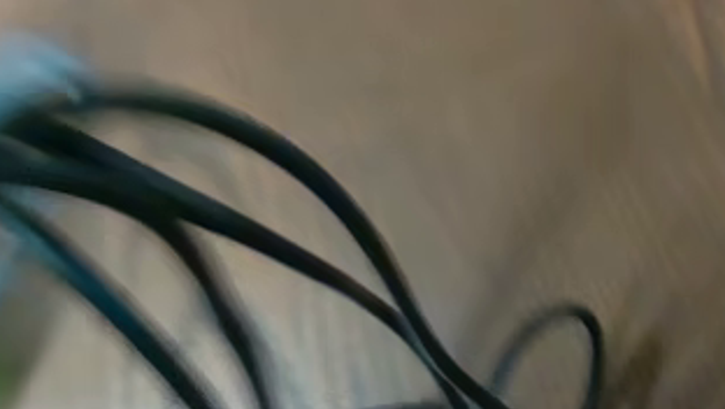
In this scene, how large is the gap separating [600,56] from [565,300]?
0.330 feet

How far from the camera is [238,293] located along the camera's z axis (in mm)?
314

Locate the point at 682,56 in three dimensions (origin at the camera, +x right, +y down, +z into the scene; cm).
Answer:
(12.1, -5.5, 29.3)

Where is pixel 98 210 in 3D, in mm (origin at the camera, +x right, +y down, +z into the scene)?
(-124, 3, 356)

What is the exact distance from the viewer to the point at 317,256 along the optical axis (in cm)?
30.8

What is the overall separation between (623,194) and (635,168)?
1.1 cm

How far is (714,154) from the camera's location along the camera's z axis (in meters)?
0.274

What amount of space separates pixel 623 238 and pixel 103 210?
231 millimetres

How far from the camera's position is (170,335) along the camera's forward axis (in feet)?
1.037

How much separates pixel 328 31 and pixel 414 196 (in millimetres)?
95

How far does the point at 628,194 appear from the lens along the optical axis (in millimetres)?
278

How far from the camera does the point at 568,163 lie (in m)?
0.290

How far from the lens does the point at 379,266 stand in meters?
0.298

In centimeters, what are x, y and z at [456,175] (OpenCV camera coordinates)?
(3.7, -1.1, 30.3)

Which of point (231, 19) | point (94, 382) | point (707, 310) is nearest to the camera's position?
point (707, 310)

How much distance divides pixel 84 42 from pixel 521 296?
0.266m

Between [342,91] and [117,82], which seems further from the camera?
[117,82]

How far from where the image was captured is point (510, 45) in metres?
0.319

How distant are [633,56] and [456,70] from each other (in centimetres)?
7.0

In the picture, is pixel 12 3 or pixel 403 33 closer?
pixel 403 33

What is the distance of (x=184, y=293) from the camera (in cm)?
32.3

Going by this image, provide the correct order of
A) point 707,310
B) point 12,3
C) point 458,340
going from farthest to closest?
point 12,3 → point 458,340 → point 707,310

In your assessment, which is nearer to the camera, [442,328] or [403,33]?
[442,328]
